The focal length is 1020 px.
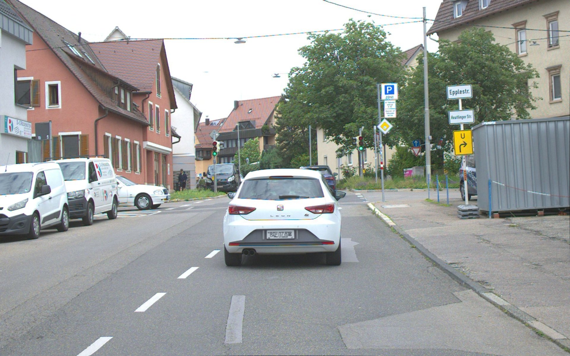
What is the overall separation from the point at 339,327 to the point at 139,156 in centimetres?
4591

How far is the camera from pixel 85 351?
28.2 ft

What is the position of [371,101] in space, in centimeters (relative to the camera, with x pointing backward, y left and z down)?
(-6275, -548, -447)

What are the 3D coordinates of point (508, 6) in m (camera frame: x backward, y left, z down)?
(-66.48, -14.74, -10.91)

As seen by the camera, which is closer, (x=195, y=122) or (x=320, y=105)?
(x=320, y=105)

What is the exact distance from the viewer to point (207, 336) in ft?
30.2

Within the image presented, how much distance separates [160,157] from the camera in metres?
60.4

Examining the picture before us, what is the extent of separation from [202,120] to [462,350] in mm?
69709

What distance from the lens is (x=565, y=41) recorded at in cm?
6281

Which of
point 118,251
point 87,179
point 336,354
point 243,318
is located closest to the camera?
point 336,354

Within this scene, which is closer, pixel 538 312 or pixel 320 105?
pixel 538 312

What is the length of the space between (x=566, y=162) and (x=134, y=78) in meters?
34.7

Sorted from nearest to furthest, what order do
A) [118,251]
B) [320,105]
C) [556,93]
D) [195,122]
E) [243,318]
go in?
1. [243,318]
2. [118,251]
3. [556,93]
4. [320,105]
5. [195,122]

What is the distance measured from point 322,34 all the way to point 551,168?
141 feet

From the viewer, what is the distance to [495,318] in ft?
33.4

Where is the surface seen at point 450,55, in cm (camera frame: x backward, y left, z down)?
(-5604, -921, -649)

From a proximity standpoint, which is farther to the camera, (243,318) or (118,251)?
(118,251)

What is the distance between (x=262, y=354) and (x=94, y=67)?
4492 centimetres

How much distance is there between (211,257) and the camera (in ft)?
55.7

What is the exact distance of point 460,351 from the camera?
8.39 meters

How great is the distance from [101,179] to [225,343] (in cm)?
2108

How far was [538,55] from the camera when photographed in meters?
64.4

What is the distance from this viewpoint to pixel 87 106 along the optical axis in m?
48.7
